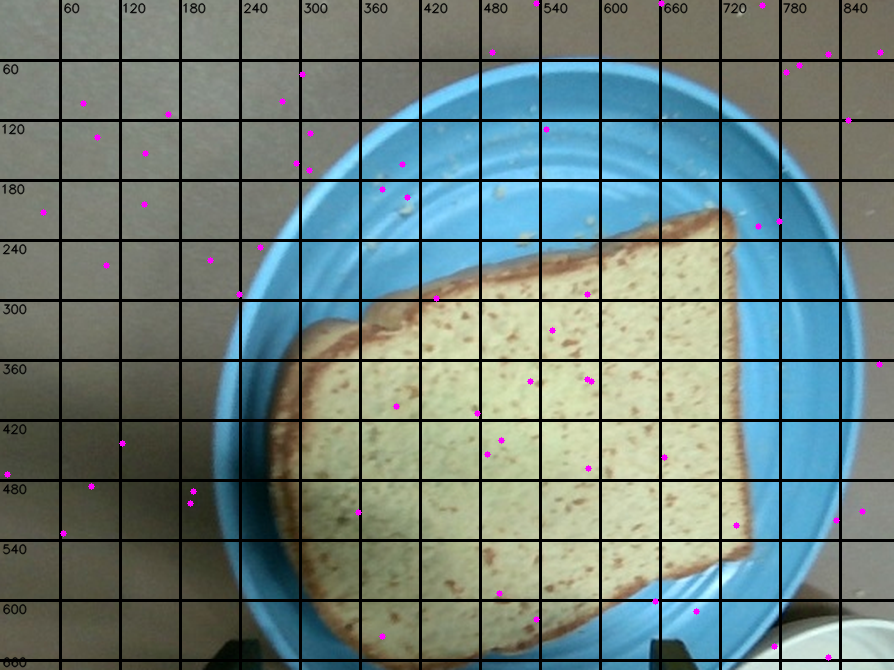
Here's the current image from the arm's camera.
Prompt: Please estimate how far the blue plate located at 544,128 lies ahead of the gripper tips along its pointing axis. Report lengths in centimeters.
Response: 2.3 centimetres

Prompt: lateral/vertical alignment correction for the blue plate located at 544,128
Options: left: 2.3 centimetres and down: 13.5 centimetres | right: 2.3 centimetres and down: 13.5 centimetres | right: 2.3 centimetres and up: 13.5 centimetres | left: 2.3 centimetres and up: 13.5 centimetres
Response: right: 2.3 centimetres and up: 13.5 centimetres

